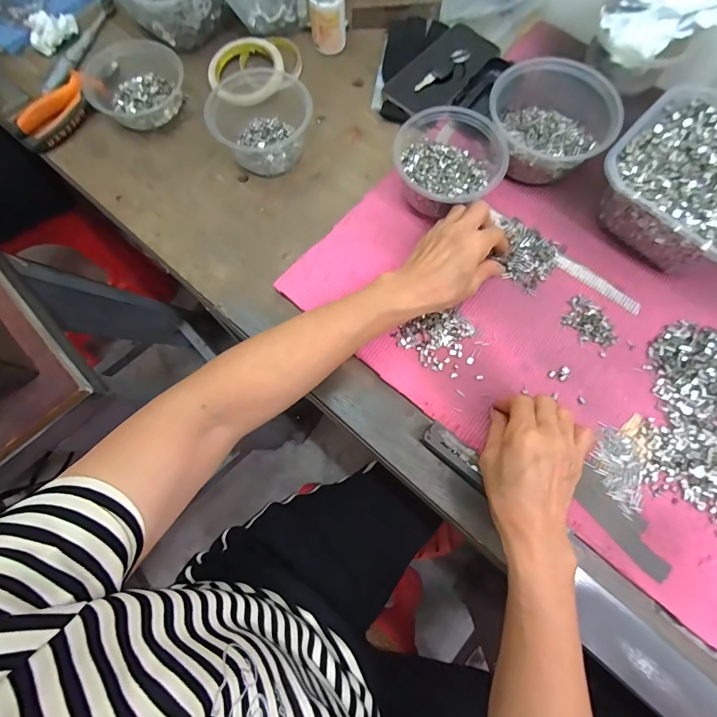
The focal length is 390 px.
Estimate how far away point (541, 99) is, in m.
0.400
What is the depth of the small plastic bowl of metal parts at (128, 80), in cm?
47.8
